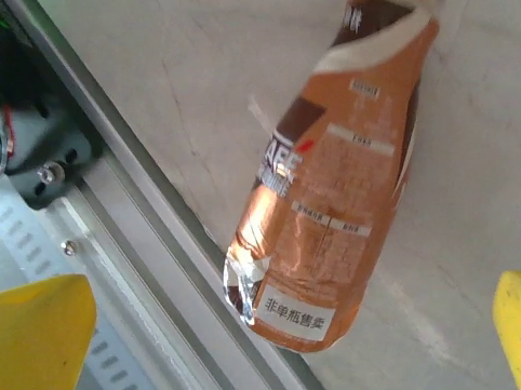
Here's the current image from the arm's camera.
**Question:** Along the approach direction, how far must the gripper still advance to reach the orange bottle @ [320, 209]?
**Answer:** 5.6 cm

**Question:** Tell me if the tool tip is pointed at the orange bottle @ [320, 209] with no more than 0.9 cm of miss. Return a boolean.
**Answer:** false

